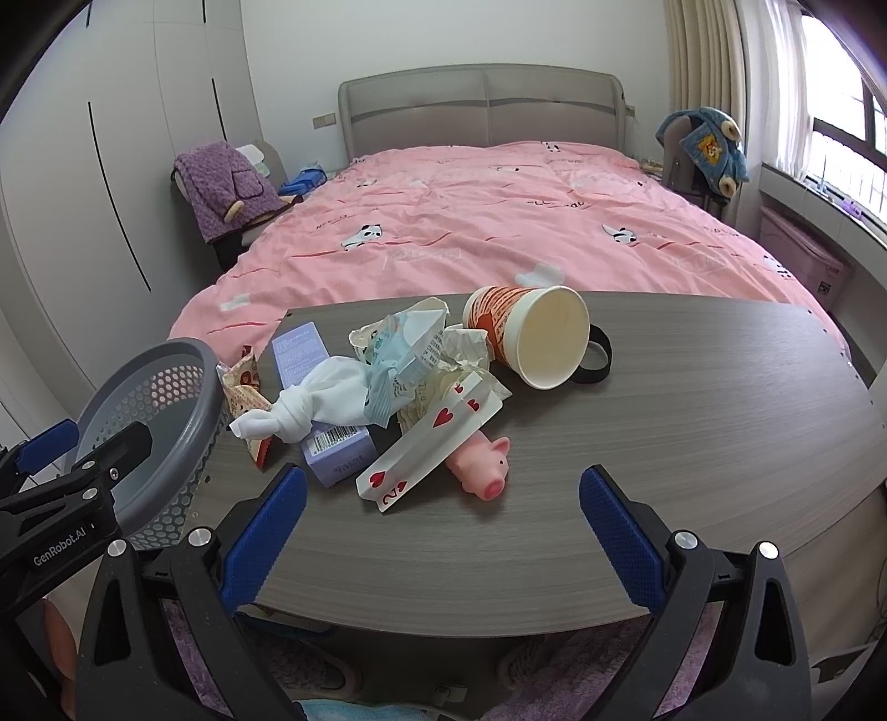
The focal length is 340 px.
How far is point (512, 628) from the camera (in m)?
0.141
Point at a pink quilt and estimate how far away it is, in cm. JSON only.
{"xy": [438, 221], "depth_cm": 70.3}
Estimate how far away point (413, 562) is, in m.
0.174
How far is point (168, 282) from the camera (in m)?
1.160
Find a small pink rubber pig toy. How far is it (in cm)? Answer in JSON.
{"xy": [478, 461], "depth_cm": 18.7}
